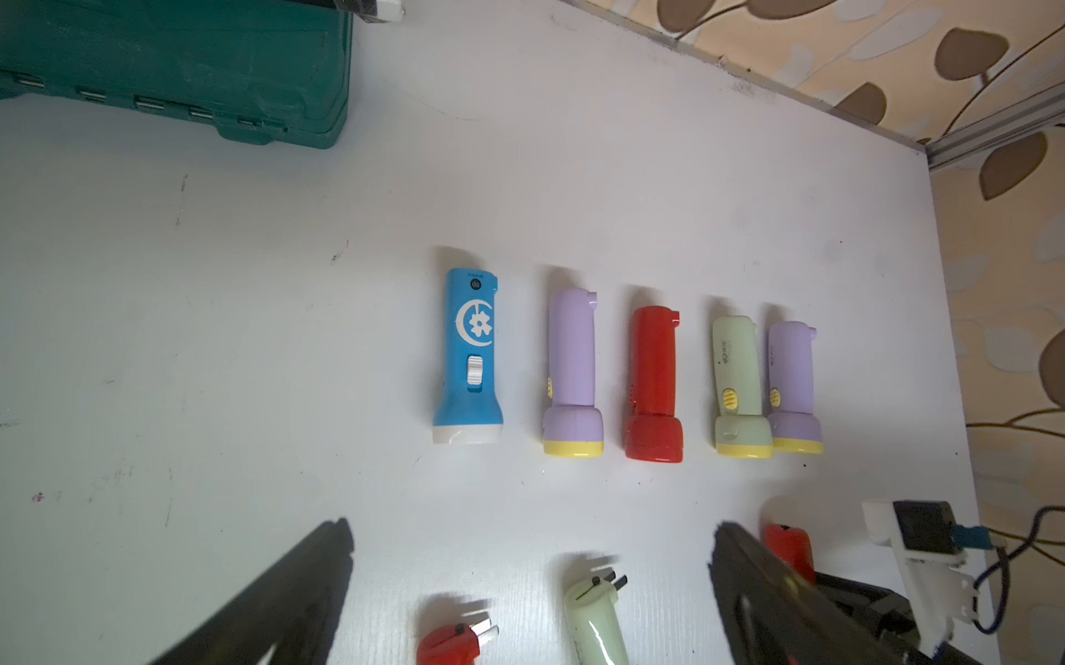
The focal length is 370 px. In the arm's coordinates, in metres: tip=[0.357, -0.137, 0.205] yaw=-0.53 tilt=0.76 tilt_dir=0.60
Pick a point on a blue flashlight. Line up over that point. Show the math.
Blue flashlight: pixel (467, 421)
Where the gripper would land: (432, 459)
Gap right in the picture: about 0.014 m
Gap up in the picture: about 0.026 m
Picture right, in the arm's axes = (cos(yaw), sin(yaw)) = (cos(-0.53), sin(-0.53)) = (0.863, -0.506)
Picture up, in the arm's axes = (-sin(yaw), cos(yaw)) = (0.506, 0.863)
Move = gap right * picture right + gap up * picture up = 0.014 * (0.863, -0.506) + 0.026 * (0.506, 0.863) = (0.025, 0.015) m
Target = tip + move = (0.357, -0.137) + (0.025, 0.015) = (0.382, -0.122) m
Length of the move = sqrt(0.025^2 + 0.015^2) = 0.029 m
Already lined up (within 0.02 m)? 0.029 >= 0.02, so no
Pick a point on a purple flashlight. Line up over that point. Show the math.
Purple flashlight: pixel (571, 417)
Where the gripper would land: (432, 459)
Gap right in the picture: about 0.091 m
Gap up in the picture: about 0.028 m
Picture right, in the arm's axes = (cos(yaw), sin(yaw)) = (cos(-0.53), sin(-0.53)) = (0.863, -0.506)
Picture up, in the arm's axes = (-sin(yaw), cos(yaw)) = (0.506, 0.863)
Move = gap right * picture right + gap up * picture up = 0.091 * (0.863, -0.506) + 0.028 * (0.506, 0.863) = (0.093, -0.022) m
Target = tip + move = (0.357, -0.137) + (0.093, -0.022) = (0.450, -0.159) m
Length of the move = sqrt(0.093^2 + (-0.022)^2) = 0.096 m
Already lined up (within 0.02 m)? 0.096 >= 0.02, so no
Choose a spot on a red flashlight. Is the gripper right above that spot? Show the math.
Red flashlight: pixel (652, 428)
Where the gripper would land: (432, 459)
Gap right in the picture: about 0.163 m
Gap up in the picture: about 0.020 m
Picture right, in the arm's axes = (cos(yaw), sin(yaw)) = (cos(-0.53), sin(-0.53)) = (0.863, -0.506)
Picture up, in the arm's axes = (-sin(yaw), cos(yaw)) = (0.506, 0.863)
Move = gap right * picture right + gap up * picture up = 0.163 * (0.863, -0.506) + 0.020 * (0.506, 0.863) = (0.151, -0.065) m
Target = tip + move = (0.357, -0.137) + (0.151, -0.065) = (0.508, -0.202) m
Length of the move = sqrt(0.151^2 + (-0.065)^2) = 0.164 m
Lined up (within 0.02 m)? 0.164 >= 0.02, so no
